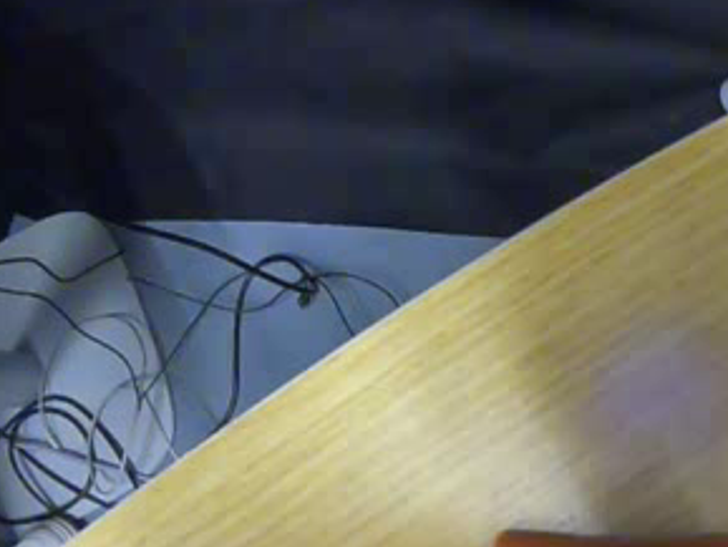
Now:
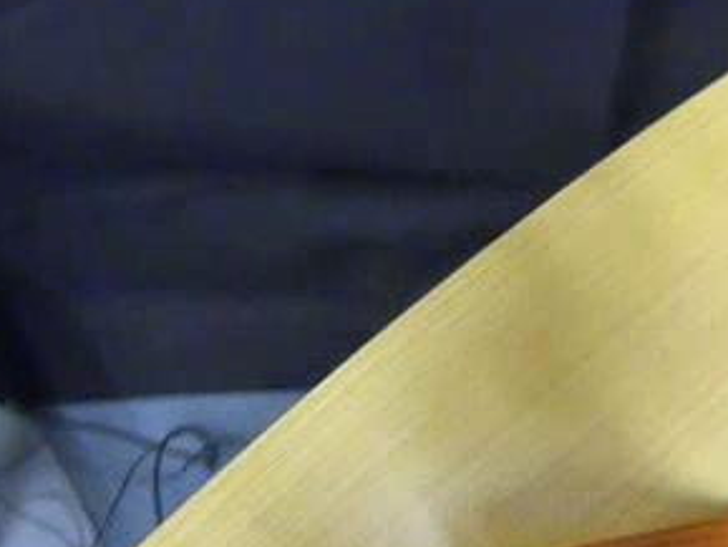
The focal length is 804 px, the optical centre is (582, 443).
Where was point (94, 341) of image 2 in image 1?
[196, 154]
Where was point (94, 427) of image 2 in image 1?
[180, 240]
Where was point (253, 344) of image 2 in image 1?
[379, 176]
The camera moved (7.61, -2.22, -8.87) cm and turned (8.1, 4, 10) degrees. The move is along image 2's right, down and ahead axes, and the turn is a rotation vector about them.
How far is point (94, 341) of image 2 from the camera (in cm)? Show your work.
Match in image 1: (196, 154)
Lens distortion: too large to triangulate
Depth ≈ 88.1 cm
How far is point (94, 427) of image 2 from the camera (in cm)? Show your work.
Match in image 1: (180, 240)
Lens distortion: too large to triangulate
Depth ≈ 92.9 cm
